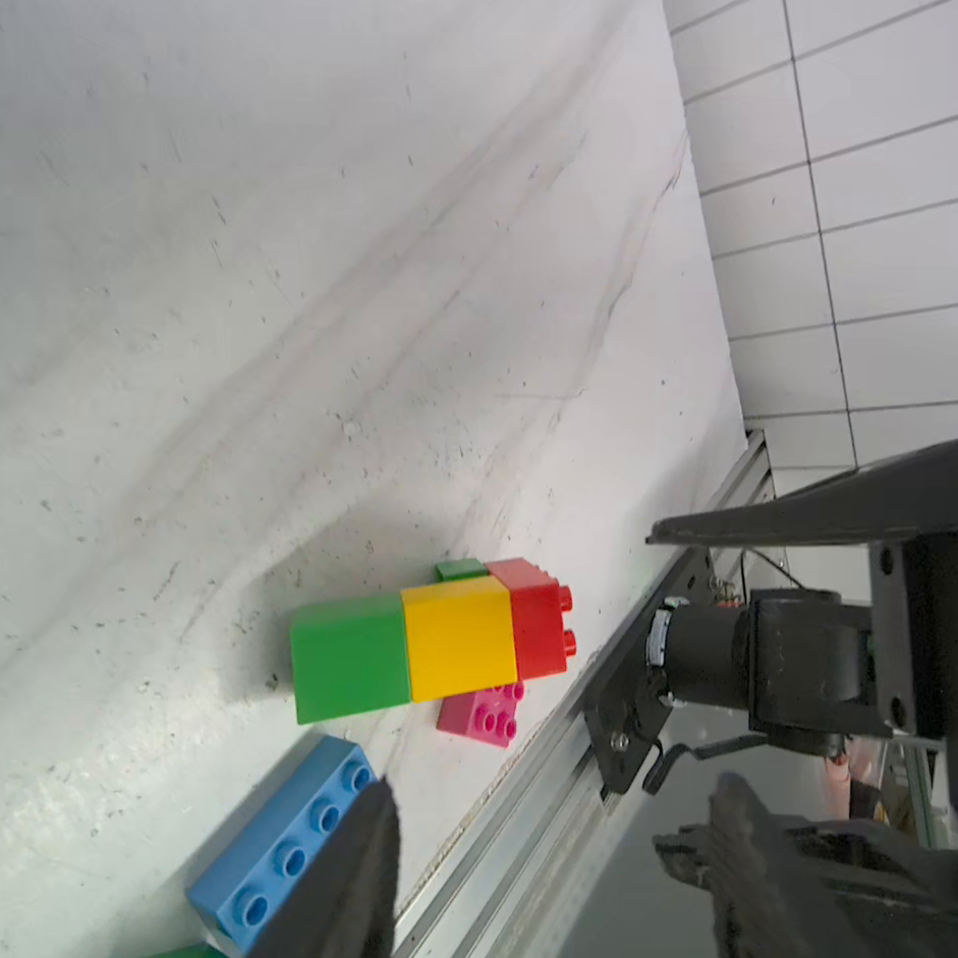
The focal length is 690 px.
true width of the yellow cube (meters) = 0.037
